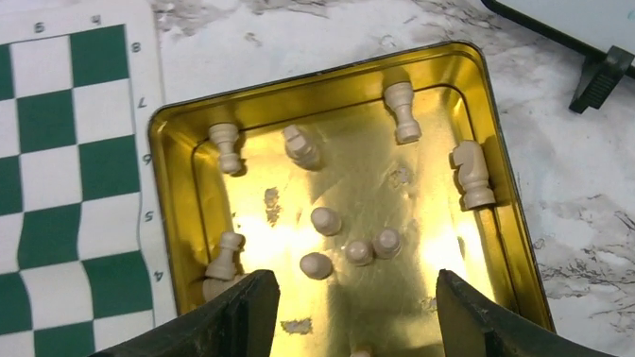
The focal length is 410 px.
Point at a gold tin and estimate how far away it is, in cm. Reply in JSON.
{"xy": [383, 181], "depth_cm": 24.4}
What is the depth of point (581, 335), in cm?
23.5
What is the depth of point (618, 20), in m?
0.213
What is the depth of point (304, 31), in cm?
25.8
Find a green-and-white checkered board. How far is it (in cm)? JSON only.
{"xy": [71, 290], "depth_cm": 24.3}
